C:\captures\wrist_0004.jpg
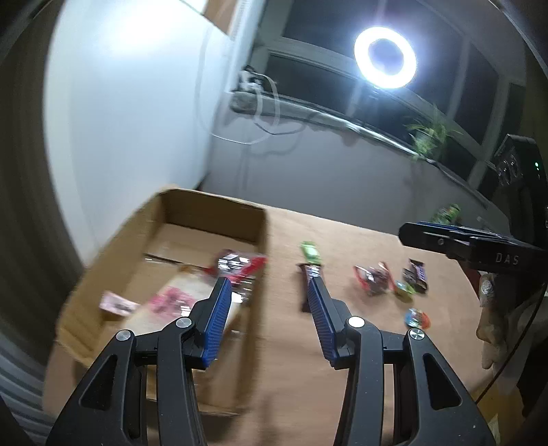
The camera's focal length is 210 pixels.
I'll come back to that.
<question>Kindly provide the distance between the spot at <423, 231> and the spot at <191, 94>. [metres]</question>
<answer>0.519</answer>
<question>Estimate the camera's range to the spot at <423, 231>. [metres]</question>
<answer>0.128</answer>
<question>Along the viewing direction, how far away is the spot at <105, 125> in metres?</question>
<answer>0.184</answer>
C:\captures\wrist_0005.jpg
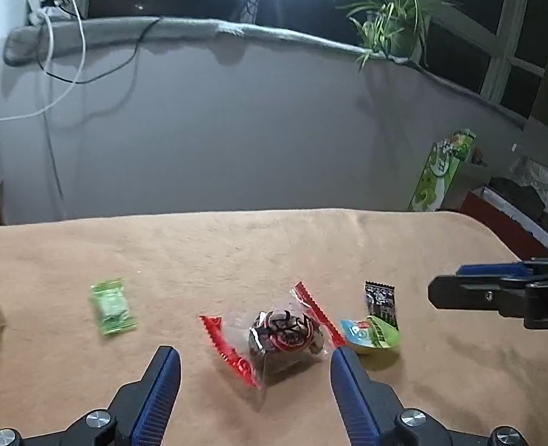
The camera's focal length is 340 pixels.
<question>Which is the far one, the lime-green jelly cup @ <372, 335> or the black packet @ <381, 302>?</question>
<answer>black packet</answer>
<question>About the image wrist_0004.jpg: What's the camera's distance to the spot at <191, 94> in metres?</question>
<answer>0.405</answer>
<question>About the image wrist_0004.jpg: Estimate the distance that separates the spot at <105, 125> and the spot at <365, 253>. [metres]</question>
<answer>0.472</answer>
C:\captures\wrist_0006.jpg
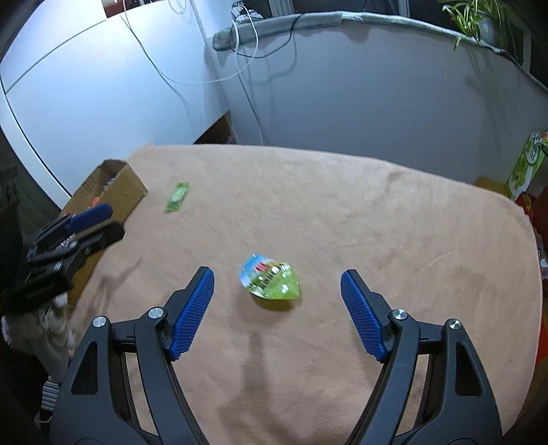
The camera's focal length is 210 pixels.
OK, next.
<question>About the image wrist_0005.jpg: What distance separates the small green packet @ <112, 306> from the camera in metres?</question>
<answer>0.210</answer>
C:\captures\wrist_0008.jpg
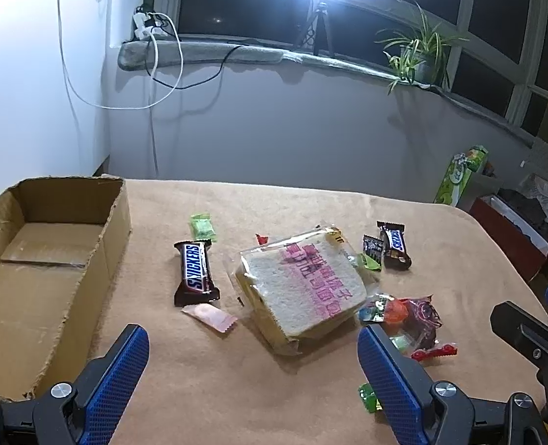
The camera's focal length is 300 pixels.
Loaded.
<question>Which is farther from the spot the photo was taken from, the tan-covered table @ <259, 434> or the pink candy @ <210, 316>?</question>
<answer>pink candy</answer>
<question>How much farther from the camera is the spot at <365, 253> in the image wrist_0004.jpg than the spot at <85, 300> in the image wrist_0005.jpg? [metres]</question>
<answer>0.164</answer>
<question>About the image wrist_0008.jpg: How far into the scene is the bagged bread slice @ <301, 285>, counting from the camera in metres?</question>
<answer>0.245</answer>
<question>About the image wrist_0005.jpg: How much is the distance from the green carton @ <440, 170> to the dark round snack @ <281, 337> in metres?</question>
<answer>0.873</answer>
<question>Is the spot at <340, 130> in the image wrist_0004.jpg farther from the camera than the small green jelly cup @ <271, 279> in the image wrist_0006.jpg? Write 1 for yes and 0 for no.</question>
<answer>1</answer>
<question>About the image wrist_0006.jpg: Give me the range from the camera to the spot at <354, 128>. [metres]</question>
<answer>0.591</answer>
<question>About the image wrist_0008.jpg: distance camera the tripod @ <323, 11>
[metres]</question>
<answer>0.698</answer>
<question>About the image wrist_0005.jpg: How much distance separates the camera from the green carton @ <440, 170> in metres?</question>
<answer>0.888</answer>
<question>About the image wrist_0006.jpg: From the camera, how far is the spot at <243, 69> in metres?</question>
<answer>0.575</answer>
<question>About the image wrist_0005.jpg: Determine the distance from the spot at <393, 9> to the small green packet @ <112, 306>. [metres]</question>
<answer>0.788</answer>
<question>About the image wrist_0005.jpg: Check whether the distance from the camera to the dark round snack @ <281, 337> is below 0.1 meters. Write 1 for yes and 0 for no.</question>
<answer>0</answer>
